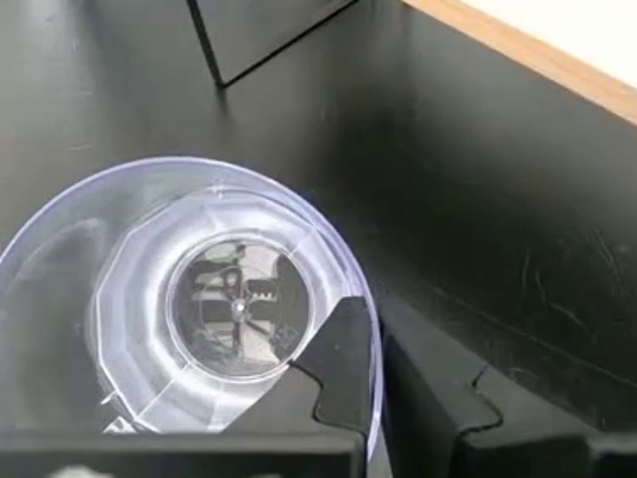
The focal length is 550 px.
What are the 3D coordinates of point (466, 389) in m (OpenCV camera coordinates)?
(0.018, 0.018, 0.068)

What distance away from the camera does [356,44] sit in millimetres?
384

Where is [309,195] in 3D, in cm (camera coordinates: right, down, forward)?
(-0.5, -2.5, 31.6)

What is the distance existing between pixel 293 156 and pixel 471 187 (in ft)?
0.35

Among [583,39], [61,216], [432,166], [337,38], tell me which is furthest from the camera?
[337,38]

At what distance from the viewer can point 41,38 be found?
1.352 ft

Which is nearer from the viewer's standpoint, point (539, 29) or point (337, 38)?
point (539, 29)

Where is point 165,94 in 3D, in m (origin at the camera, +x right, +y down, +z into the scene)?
(-0.104, -0.099, 0.370)

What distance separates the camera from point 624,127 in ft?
1.07

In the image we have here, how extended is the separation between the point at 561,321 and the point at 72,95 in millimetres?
337

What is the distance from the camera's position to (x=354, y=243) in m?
0.30

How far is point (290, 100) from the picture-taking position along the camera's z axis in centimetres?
35.8

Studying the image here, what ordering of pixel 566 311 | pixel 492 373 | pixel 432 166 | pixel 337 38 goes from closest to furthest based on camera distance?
pixel 492 373
pixel 566 311
pixel 432 166
pixel 337 38

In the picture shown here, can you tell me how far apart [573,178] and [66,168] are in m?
0.30

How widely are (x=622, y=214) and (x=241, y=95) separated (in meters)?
0.24

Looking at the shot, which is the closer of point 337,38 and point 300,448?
point 300,448

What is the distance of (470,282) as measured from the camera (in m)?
0.28

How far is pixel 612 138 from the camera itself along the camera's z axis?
0.32 metres

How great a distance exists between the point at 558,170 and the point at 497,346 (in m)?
0.12

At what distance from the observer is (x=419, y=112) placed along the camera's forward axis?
0.34m

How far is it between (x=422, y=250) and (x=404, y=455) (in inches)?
8.46

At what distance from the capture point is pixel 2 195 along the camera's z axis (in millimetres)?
330

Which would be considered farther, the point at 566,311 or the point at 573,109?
the point at 573,109
